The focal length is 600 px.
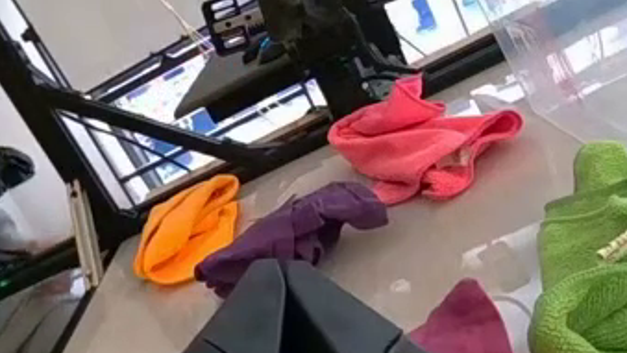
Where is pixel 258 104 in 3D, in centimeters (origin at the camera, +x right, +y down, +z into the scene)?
(-10.5, -13.2, 111.2)

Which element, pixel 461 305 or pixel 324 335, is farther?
pixel 461 305

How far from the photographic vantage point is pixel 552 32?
418 millimetres

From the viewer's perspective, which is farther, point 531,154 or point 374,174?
point 374,174

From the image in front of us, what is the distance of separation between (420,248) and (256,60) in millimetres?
754

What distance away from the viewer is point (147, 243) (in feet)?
2.07

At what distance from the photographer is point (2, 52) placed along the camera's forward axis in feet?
2.17

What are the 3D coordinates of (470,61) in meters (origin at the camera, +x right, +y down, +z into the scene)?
(0.179, -0.133, 0.737)

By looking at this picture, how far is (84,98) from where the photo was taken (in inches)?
27.62

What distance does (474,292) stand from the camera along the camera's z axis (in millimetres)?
255

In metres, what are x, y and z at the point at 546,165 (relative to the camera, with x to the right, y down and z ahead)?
(0.173, -0.008, 0.485)

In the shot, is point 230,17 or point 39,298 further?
point 39,298

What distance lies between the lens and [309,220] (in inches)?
18.70

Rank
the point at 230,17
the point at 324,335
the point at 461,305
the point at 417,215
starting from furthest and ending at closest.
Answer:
the point at 230,17 > the point at 417,215 > the point at 461,305 > the point at 324,335

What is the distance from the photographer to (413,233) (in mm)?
483

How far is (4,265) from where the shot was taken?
80.8 cm

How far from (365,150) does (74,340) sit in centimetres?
34.4

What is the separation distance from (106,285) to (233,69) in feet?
2.03

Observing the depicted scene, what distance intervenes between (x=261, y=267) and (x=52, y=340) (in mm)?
588

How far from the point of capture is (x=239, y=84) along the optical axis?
1.09m

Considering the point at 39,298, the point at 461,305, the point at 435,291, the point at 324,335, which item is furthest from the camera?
the point at 39,298

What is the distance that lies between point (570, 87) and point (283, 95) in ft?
2.30

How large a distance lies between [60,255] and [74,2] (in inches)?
98.20
